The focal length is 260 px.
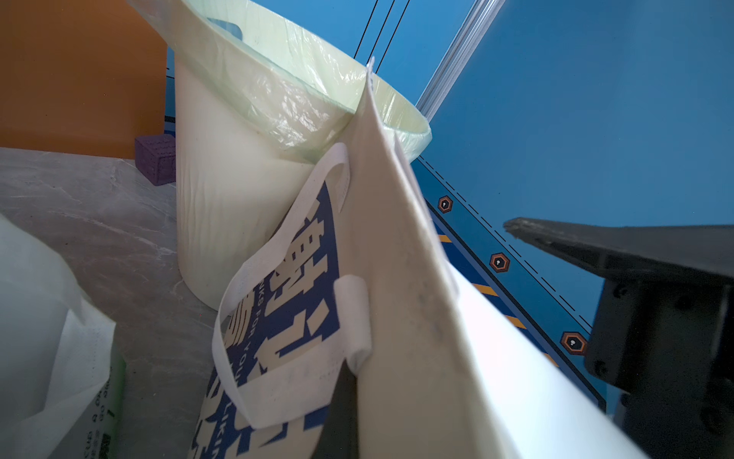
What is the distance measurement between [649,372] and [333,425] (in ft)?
0.527

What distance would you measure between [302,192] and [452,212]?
23.14 inches

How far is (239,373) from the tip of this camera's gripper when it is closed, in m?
0.116

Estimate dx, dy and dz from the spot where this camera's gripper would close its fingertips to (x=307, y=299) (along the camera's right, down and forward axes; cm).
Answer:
(-2.7, -1.5, 3.7)

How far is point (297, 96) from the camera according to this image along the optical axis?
16.7cm

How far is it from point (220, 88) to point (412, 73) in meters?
0.611

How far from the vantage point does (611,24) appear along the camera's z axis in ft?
1.524

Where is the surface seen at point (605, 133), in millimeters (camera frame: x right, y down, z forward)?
(457, -159, 474)

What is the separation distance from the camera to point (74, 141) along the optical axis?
15.87 inches

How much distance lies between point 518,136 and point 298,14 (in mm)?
509

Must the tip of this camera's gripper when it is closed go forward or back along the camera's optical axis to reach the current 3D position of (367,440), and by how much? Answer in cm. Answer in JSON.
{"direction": "back", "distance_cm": 3.2}

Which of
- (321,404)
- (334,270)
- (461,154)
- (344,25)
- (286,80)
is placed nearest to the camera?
(321,404)

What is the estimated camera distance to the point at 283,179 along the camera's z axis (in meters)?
0.204

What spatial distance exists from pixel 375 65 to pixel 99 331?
0.629 m

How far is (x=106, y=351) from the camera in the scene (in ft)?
0.524

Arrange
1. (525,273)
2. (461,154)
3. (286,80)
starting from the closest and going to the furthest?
(286,80) < (525,273) < (461,154)

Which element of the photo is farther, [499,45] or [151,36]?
[499,45]

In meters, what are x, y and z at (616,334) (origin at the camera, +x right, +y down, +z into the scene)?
(0.136, 0.054, 0.136)

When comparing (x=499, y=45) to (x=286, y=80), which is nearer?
(x=286, y=80)

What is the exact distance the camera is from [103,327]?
161 millimetres

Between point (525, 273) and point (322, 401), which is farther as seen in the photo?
point (525, 273)

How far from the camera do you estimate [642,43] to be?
0.437 m

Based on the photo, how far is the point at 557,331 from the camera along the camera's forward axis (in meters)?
0.538

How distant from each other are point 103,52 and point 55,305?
0.400 metres

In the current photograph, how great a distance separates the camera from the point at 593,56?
48.4 centimetres

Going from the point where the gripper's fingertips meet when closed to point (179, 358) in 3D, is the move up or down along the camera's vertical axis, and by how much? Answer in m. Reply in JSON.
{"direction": "down", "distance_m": 0.089}

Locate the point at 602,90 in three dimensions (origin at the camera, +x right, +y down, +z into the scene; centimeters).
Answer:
(45.3, -23.4, 47.6)
